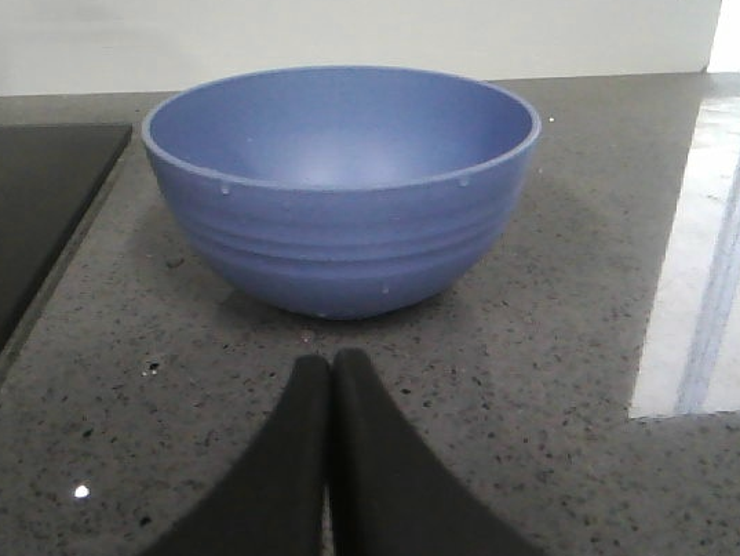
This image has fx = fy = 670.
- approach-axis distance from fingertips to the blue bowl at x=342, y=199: 8.6 centimeters
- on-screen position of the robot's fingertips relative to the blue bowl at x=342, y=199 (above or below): below
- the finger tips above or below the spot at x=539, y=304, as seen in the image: below
